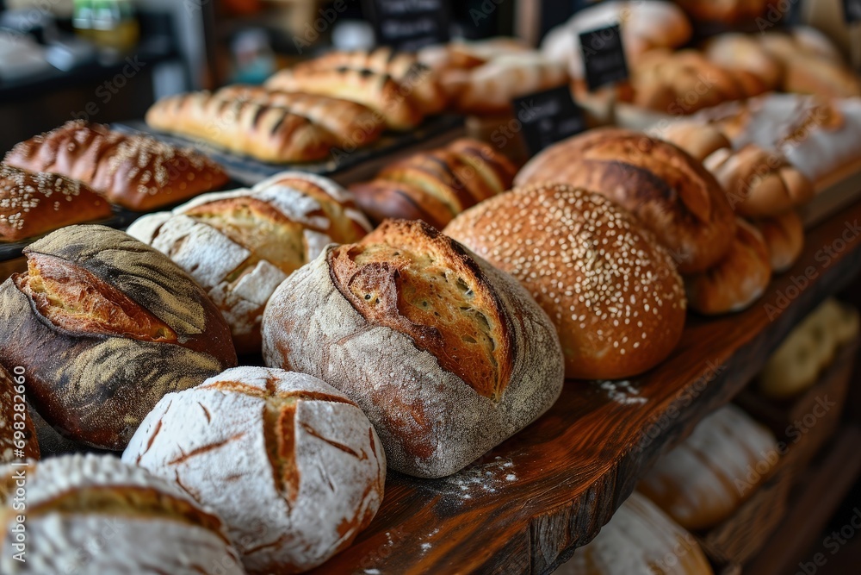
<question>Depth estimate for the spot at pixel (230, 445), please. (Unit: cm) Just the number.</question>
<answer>76</answer>
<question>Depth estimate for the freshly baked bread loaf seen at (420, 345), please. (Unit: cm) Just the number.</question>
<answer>85</answer>
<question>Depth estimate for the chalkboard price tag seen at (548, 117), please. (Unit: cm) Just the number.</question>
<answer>131</answer>
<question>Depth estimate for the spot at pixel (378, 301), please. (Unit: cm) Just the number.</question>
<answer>86</answer>
